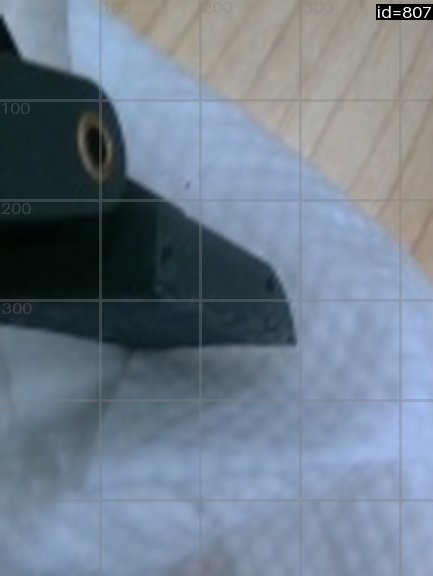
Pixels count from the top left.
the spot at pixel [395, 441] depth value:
10 cm
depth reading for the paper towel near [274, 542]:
10 cm
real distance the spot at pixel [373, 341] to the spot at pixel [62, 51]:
5 cm
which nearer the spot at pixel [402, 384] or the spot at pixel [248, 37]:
the spot at pixel [402, 384]
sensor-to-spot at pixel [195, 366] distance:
10 cm
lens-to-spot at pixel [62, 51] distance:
10 cm
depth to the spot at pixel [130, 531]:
9 cm
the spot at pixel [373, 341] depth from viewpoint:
10 cm
